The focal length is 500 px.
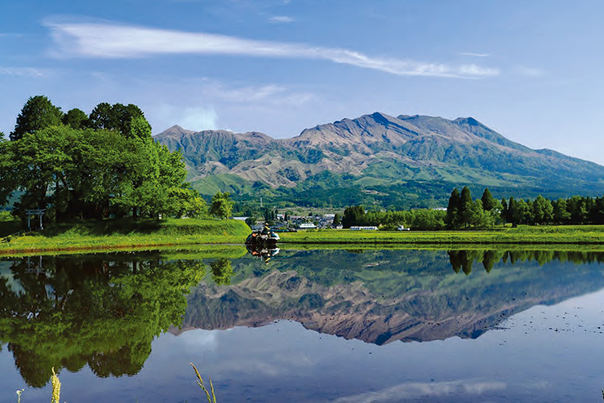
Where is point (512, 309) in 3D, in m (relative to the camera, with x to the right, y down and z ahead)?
(10.01, 5.15, 23.66)

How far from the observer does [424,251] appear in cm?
5522

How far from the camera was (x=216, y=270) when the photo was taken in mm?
38688

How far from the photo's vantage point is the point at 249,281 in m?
33.7

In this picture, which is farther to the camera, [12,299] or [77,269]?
[77,269]

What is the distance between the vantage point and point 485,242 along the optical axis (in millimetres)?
64625

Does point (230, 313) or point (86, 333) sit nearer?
point (86, 333)

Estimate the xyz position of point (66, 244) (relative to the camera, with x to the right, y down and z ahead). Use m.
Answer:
(-26.75, 4.87, 56.41)

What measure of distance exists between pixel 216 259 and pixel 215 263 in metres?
4.01

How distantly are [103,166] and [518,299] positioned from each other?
55.1 meters

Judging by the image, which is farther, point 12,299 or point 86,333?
point 12,299

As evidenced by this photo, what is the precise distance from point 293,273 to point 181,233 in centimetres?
3584

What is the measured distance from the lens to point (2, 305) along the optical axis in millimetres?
25250

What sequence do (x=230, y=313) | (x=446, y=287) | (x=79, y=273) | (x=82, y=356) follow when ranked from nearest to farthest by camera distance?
1. (x=82, y=356)
2. (x=230, y=313)
3. (x=446, y=287)
4. (x=79, y=273)

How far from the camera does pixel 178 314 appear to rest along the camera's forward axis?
22922 millimetres

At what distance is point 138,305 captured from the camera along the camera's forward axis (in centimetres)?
2433

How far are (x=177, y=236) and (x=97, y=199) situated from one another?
11.6 m

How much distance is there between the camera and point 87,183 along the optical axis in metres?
64.6

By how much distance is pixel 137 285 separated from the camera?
1201 inches

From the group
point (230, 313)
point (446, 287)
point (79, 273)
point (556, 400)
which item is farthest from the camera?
point (79, 273)

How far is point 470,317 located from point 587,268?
20.5 metres

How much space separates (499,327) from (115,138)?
60.7 metres

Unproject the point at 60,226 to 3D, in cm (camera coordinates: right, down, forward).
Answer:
(-3145, 325, 6475)
